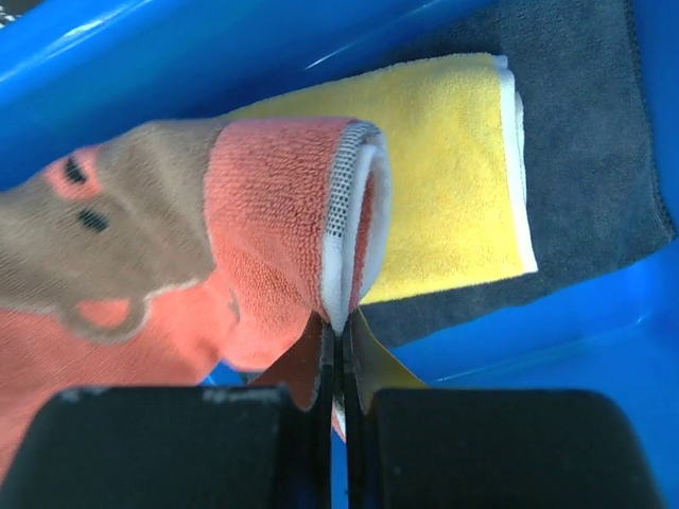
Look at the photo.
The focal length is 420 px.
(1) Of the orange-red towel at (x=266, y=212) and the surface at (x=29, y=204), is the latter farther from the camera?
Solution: Yes
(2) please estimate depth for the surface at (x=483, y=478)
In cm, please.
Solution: 3.0 cm
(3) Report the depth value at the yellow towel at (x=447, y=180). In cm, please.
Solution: 21.4 cm
